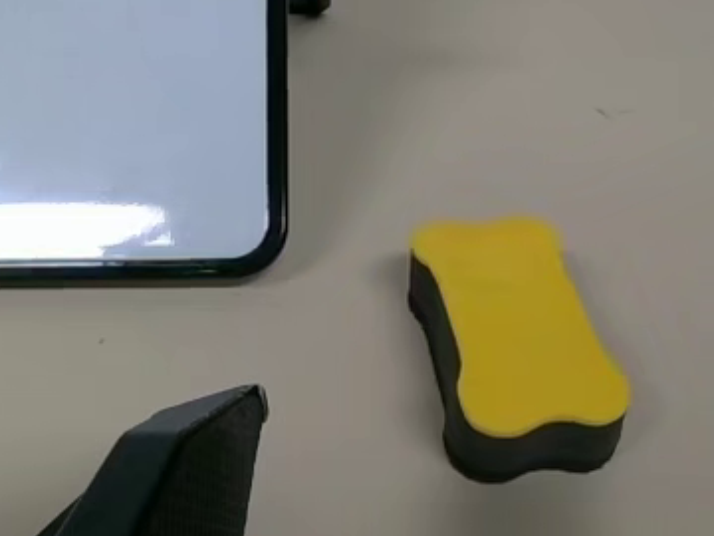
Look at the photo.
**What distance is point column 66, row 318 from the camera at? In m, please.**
0.202 m

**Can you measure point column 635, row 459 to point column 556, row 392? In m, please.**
0.028 m

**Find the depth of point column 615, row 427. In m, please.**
0.155 m

